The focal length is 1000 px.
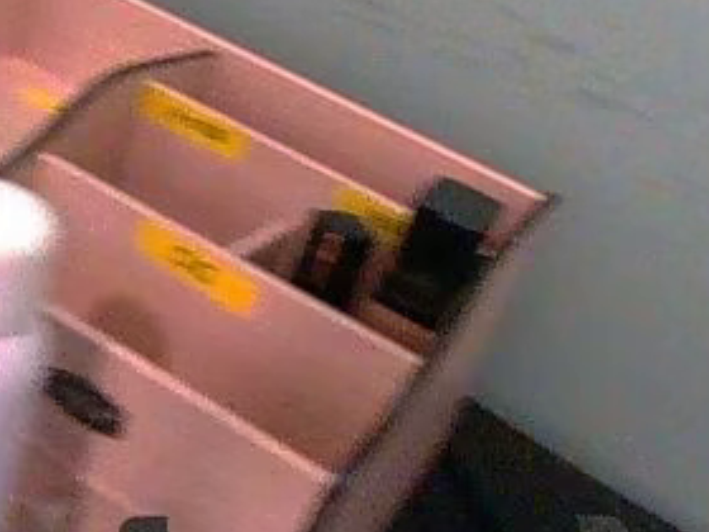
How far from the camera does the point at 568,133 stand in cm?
47.1

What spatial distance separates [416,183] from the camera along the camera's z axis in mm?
423

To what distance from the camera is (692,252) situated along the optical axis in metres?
0.462

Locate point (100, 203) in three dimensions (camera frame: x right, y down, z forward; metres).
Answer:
(-0.091, -0.022, 0.353)

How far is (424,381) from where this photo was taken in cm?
31.1

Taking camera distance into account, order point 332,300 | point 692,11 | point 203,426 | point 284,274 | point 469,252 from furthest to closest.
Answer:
point 692,11
point 284,274
point 332,300
point 469,252
point 203,426

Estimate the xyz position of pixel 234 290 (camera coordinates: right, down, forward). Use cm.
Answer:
(-4.1, 0.8, 34.1)

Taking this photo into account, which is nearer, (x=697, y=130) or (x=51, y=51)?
(x=697, y=130)

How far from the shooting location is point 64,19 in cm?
47.3

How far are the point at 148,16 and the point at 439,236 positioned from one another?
20.4cm

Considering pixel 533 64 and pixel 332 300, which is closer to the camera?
pixel 332 300

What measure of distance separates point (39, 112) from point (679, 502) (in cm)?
36.0

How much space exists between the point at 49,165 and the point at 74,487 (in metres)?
0.115

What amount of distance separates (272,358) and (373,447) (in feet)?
0.224

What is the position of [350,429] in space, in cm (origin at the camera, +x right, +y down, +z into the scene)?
(-0.2, 5.5, 33.9)

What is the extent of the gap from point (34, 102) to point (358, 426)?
0.225 m

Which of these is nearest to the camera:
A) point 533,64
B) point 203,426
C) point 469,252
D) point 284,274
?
point 203,426

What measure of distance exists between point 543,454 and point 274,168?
204 millimetres

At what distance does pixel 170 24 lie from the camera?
1.472 ft

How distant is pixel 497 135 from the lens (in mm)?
486

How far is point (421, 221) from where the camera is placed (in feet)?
1.081

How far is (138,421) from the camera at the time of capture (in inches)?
11.80

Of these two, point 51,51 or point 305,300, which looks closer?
point 305,300
